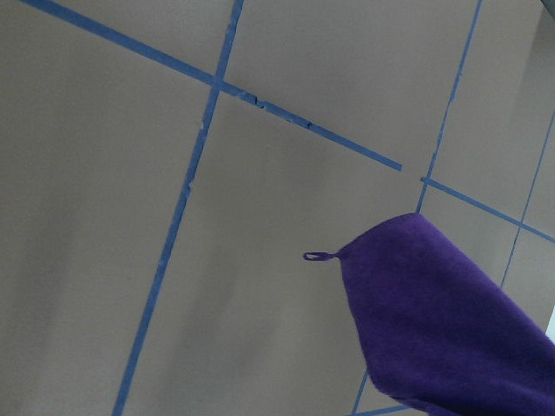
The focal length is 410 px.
<question>Work out which of pixel (360, 146) and pixel (303, 56) is closer to the camera.</question>
<answer>pixel (303, 56)</answer>
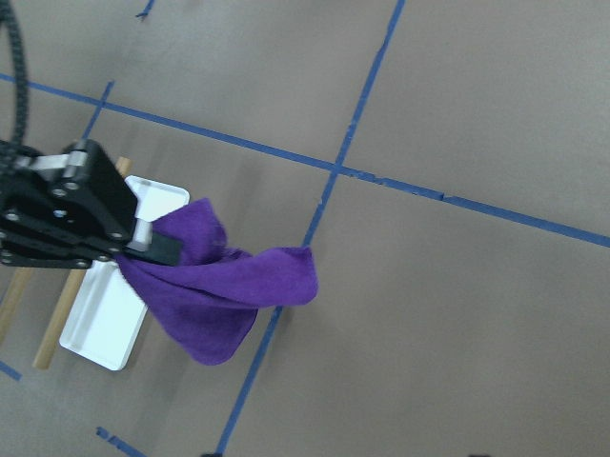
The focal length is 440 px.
<question>Work out which of pixel (385, 298) and pixel (160, 99) is closer to the camera.</question>
<answer>pixel (385, 298)</answer>
